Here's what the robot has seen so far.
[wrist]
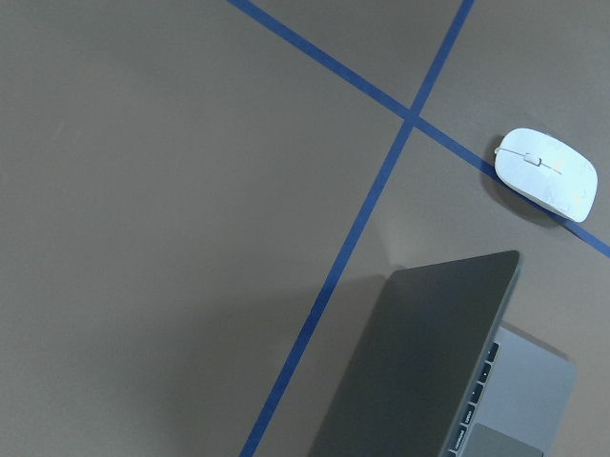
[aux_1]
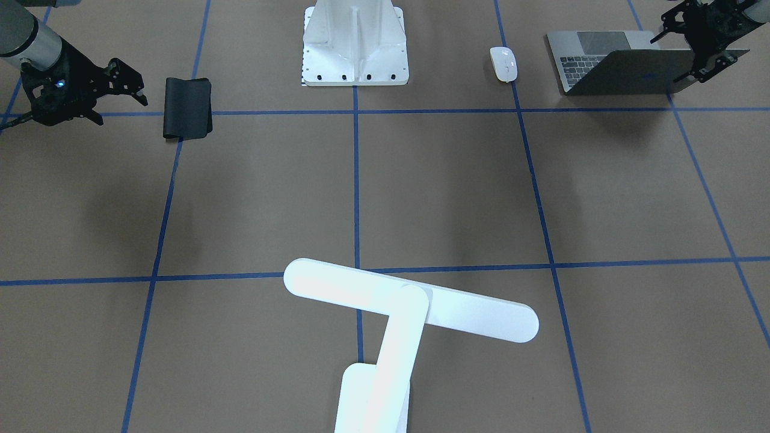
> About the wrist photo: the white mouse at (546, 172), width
6.0 centimeters, roughly.
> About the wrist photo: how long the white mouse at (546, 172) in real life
10.3 centimeters end to end.
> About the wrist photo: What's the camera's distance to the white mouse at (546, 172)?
38.2 centimeters.
